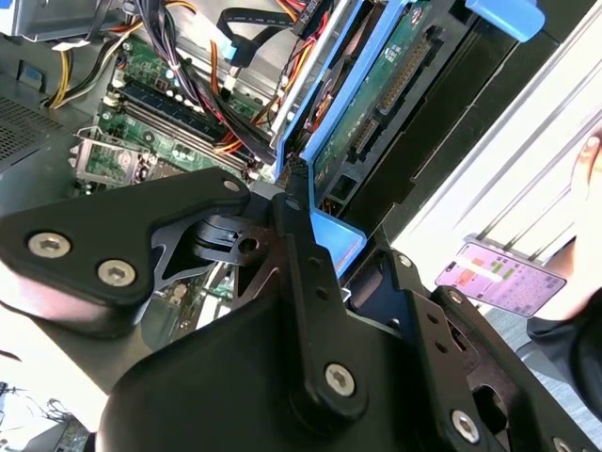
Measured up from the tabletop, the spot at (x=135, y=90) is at 2.6 centimeters.
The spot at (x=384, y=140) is 25.3 centimeters above the tabletop.
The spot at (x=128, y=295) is 33.0 centimeters above the tabletop.
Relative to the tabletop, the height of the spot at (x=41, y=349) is 33.5 centimeters.
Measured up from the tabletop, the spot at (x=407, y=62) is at 25.2 centimeters.
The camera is 37.8 centimeters above the tabletop.
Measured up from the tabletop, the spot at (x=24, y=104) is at 3.6 centimeters.
